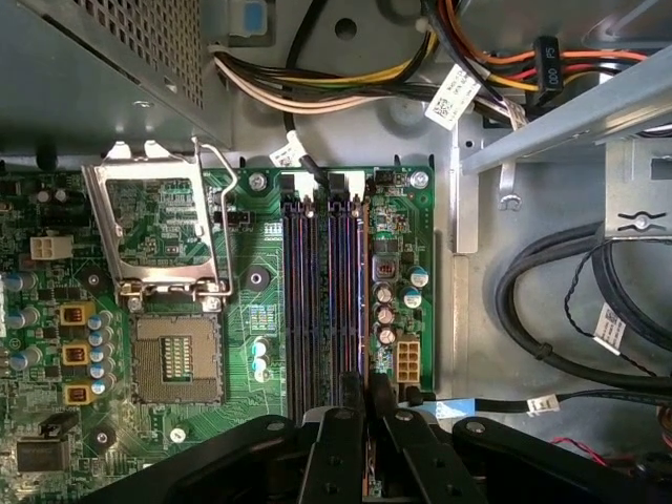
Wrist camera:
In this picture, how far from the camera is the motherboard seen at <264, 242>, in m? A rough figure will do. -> Approx. 0.19 m.
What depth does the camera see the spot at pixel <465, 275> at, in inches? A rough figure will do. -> Approx. 8 in.
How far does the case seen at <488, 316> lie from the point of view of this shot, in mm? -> Approx. 204 mm.
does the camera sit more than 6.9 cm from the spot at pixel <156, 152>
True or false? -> True.
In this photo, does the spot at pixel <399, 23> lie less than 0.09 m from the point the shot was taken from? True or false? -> False.
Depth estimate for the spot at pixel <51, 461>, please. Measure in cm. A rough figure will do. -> Approx. 19 cm.
